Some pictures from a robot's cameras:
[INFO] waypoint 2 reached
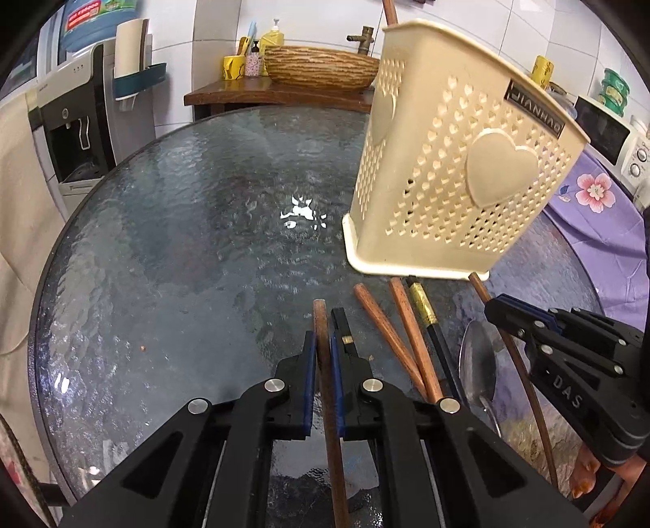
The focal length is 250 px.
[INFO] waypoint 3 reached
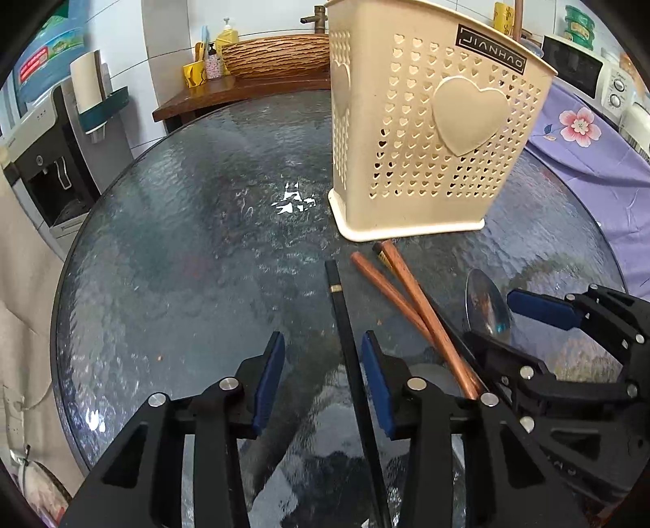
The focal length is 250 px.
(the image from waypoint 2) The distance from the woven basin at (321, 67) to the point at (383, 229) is 65.6 centimetres.
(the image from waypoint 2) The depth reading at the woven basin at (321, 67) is 51.4 centimetres.
